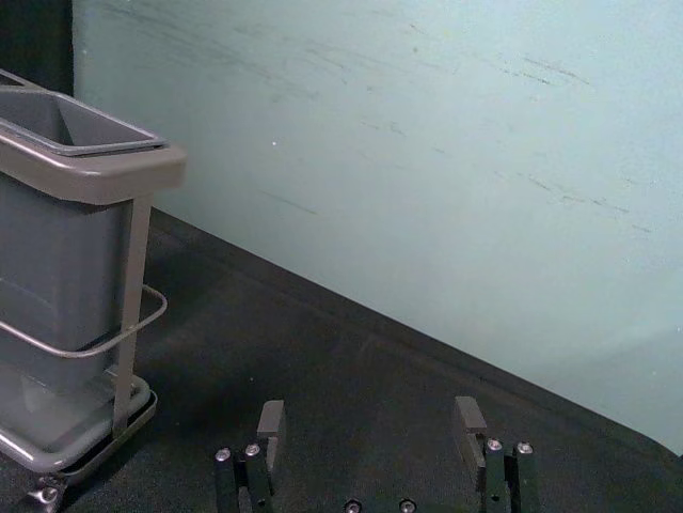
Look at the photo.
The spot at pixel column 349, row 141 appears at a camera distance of 68.2 cm.
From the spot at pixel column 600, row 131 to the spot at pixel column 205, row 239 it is 53.7 cm.
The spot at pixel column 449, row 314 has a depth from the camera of 73.6 cm.
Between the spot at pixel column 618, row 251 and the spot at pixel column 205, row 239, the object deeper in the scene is the spot at pixel column 618, row 251.
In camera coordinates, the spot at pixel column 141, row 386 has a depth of 24.8 cm.
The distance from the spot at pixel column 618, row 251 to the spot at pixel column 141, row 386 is 64.7 cm.
